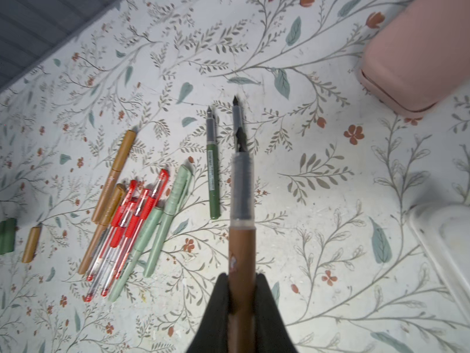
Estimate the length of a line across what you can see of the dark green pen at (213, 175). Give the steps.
Physical size ≈ 12.2 cm
Opposite edges: (210, 107), (215, 219)
Size in pixels = √((215 - 210)² + (219 - 107)²) = 112 px
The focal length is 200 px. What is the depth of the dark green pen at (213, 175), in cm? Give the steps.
Distance = focal length · physical size / size in pixels = 200 · 12.2 / 112 = 21.8 cm
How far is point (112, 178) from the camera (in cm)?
28.2
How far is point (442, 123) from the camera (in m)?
0.161
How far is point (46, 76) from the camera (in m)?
0.393
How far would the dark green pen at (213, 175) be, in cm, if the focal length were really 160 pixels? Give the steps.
Distance = focal length · physical size / size in pixels = 160 · 12.2 / 112 = 17.4 cm
